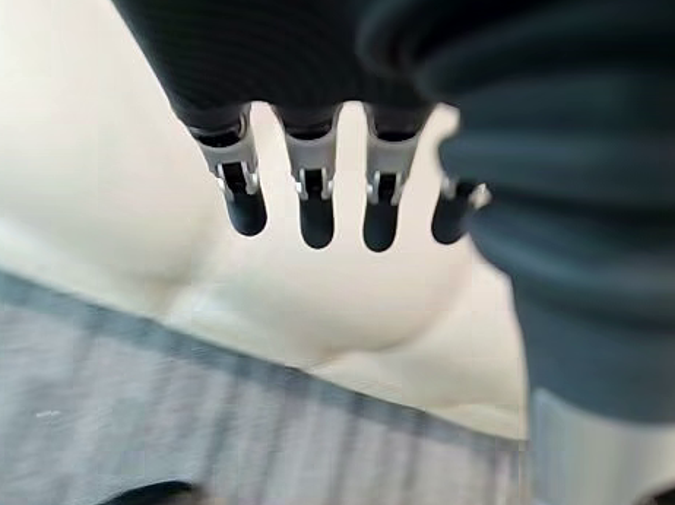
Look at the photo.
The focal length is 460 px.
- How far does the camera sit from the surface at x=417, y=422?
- Approx. 68.1 cm.
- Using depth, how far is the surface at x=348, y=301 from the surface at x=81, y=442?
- Approx. 37.2 cm.
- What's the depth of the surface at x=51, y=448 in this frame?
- Approx. 50.8 cm.
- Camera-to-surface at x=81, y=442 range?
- Approx. 51.9 cm.
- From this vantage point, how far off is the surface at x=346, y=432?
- Approx. 63.5 cm.
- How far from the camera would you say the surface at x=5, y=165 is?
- Approx. 29.7 cm.
